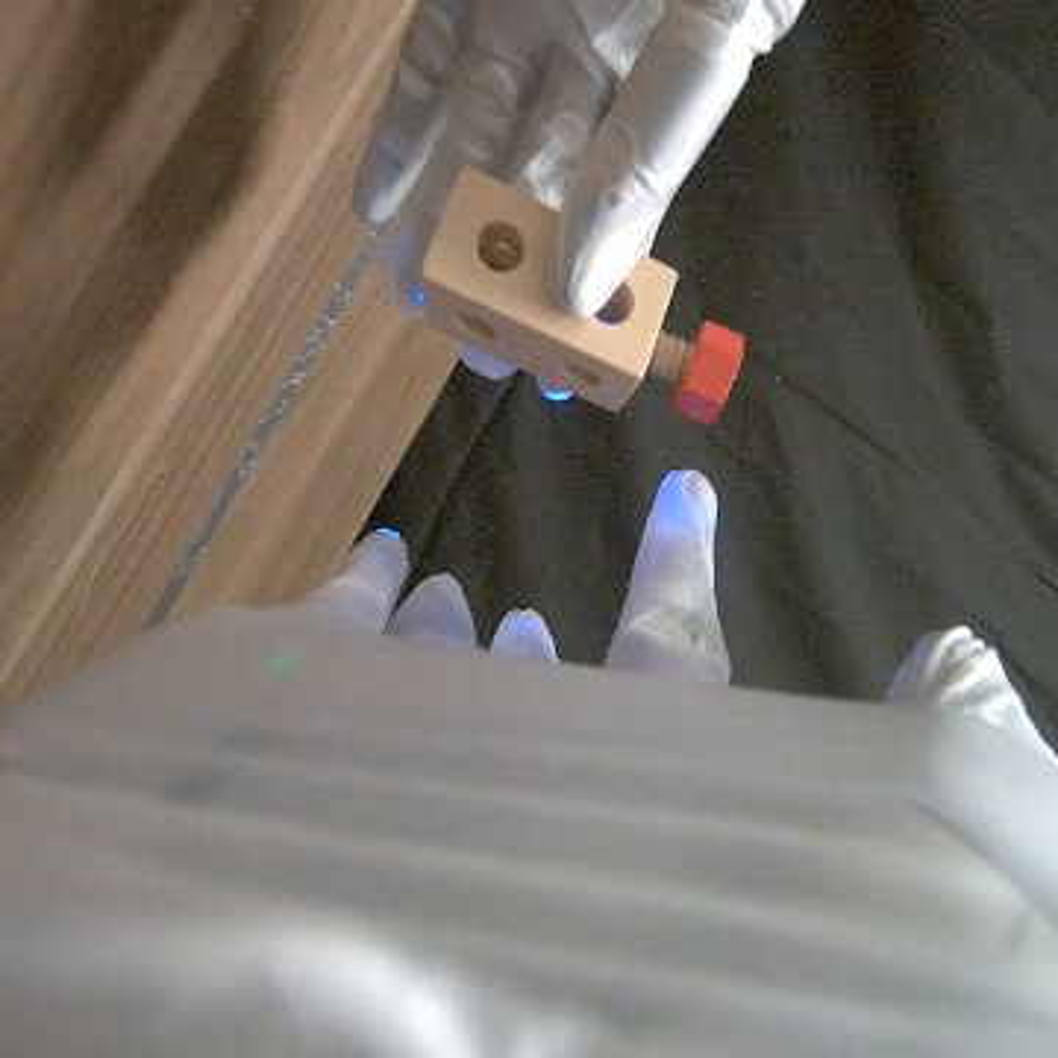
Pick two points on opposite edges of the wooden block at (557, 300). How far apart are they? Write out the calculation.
Real size ≈ 6.1 cm
Opposite edges: (432, 238), (653, 348)
Apparent size = √((653 − 432)² + (348 − 238)²) = 247 px
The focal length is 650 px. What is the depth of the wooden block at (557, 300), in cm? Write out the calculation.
Depth = focal length × real size / apparent size = 650 × 6.1 / 247 = 16.1 cm
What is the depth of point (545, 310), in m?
0.165
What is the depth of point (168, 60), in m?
0.201
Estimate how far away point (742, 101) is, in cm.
67.2
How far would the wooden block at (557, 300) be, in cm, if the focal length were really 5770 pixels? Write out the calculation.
Depth = focal length × real size / apparent size = 5770 × 6.1 / 247 = 142.5 cm
